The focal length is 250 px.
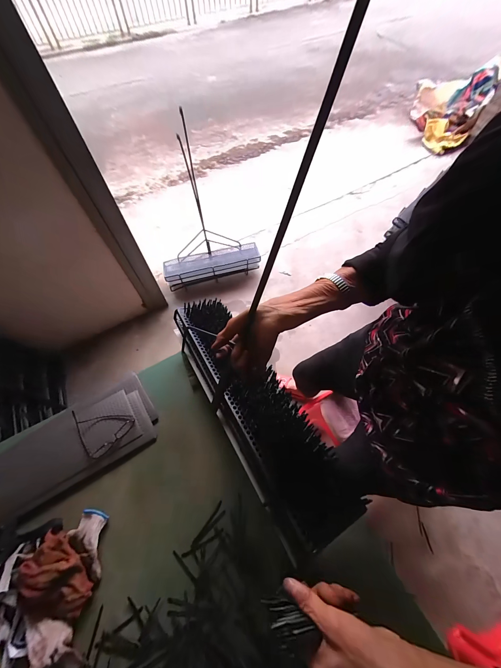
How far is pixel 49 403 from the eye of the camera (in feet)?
3.80

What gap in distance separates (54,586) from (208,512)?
1.057 feet

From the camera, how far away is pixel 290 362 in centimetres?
126.3

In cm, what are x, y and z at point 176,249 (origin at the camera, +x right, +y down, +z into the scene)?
(-65.6, -74.5, 219.8)

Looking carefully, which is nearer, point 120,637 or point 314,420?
point 120,637

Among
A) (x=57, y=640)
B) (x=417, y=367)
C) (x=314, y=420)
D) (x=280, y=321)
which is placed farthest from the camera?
(x=314, y=420)

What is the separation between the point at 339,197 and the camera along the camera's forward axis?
2160 mm

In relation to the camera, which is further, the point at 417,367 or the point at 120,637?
the point at 120,637

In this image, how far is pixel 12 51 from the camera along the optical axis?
25.73 inches

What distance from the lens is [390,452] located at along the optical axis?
0.45m

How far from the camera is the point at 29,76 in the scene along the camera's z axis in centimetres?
69.9

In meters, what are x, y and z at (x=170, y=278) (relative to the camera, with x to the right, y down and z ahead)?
(-0.511, -0.352, 1.567)

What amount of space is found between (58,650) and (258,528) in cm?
43.2

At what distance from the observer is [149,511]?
56.1 cm

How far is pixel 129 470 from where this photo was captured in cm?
60.4

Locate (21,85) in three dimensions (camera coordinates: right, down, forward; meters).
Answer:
(-0.645, -0.697, 0.709)

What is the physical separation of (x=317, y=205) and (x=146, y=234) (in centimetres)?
145.9

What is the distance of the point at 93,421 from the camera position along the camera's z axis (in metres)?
0.64

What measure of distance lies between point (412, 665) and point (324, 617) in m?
0.08

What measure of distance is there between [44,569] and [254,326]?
64.1 cm

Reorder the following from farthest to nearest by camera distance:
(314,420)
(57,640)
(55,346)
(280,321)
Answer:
(55,346) → (314,420) → (57,640) → (280,321)

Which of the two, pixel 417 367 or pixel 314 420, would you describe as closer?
pixel 417 367

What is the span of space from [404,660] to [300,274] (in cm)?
170.6
